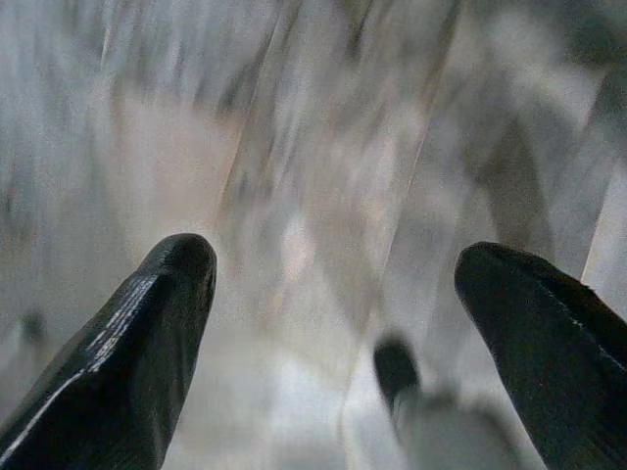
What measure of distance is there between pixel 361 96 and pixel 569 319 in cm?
66.8

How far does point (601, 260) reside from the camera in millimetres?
637

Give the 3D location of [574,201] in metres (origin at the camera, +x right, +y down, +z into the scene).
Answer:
(0.421, -0.055, 0.644)

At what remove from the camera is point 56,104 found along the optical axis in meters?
0.738

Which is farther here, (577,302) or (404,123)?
(404,123)

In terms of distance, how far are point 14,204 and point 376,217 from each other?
0.673m

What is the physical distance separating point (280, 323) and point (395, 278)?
20.8cm

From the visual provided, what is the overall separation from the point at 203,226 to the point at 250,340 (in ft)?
0.703

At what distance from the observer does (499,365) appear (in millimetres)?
86

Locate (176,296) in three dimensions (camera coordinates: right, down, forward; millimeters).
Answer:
(-26, 11, 73)

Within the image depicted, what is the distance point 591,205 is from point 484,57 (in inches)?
11.86

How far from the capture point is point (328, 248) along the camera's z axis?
67.6cm

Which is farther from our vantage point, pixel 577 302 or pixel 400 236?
pixel 400 236

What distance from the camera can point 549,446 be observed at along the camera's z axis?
7.0 centimetres

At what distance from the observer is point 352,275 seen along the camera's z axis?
670mm

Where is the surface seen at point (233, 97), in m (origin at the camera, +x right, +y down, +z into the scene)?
(-0.147, -0.245, 0.705)

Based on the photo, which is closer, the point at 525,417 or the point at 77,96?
the point at 525,417

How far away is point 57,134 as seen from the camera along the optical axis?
736 millimetres

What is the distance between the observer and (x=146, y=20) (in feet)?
2.387

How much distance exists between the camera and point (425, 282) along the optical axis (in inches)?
25.88

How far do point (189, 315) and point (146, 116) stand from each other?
0.737 m
